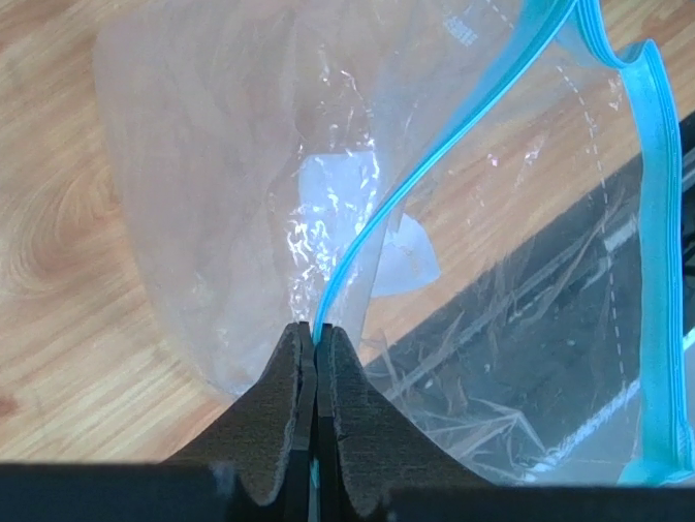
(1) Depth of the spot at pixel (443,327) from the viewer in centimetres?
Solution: 44.6
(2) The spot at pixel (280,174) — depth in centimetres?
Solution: 36.7
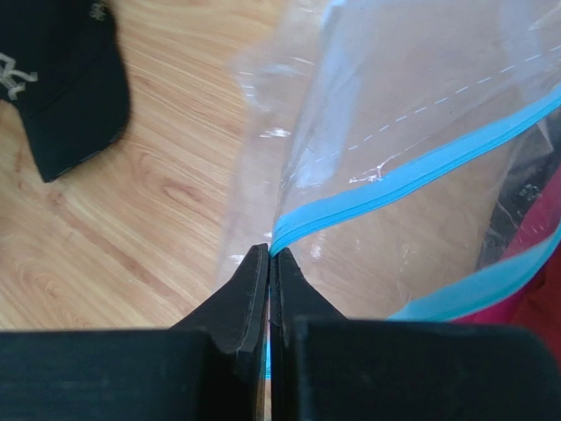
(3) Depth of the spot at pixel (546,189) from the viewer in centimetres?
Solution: 26.3
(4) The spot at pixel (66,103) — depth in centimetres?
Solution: 42.6
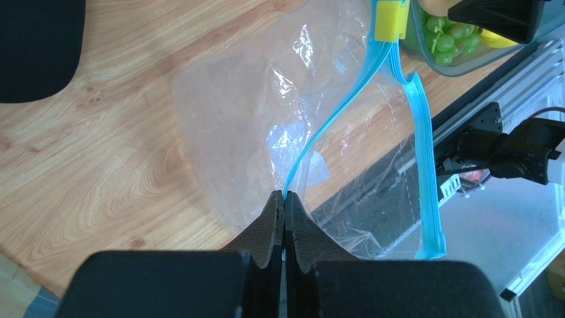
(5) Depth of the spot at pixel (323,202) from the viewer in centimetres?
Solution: 43.1
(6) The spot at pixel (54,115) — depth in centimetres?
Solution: 27.5
